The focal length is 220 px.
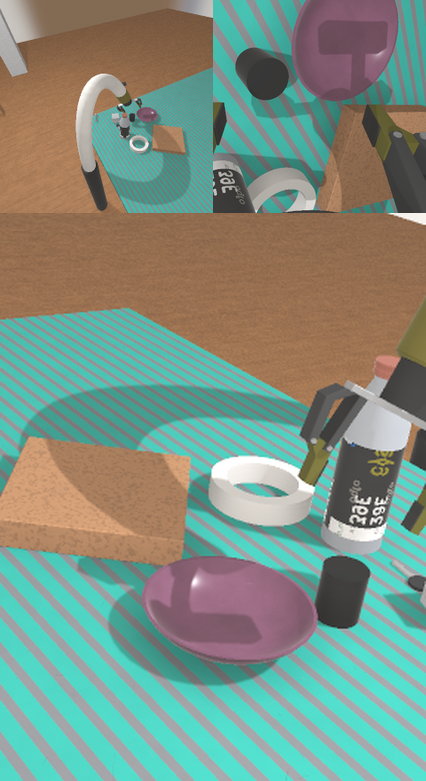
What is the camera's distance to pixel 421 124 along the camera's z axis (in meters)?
0.392

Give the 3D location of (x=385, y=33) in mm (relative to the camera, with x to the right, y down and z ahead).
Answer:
(79, -90, 286)

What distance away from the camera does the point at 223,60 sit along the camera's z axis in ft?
0.696

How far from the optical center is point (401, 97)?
385mm

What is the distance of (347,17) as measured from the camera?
0.867 ft

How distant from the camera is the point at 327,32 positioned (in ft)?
0.846

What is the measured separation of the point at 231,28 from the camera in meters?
0.204

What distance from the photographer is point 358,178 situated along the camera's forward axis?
1.198 feet

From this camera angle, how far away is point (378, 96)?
356 mm

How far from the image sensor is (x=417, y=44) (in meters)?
0.352
